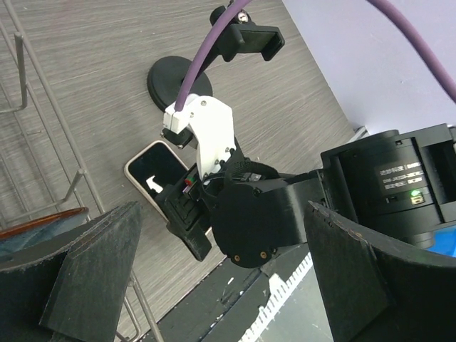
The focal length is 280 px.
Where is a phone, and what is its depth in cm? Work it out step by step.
Position in the image: (155, 167)
Opposite edges: (143, 194), (180, 160)
Apparent size = sqrt((180 - 143)^2 + (194 - 160)^2) = 50 px
Real size ≈ 7.5 cm
Distance from the camera = focal length * real size / apparent size = 280 * 7.5 / 50 = 42.0 cm
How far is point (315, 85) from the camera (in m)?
0.69
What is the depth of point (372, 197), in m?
0.19
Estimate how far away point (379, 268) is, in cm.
7.8
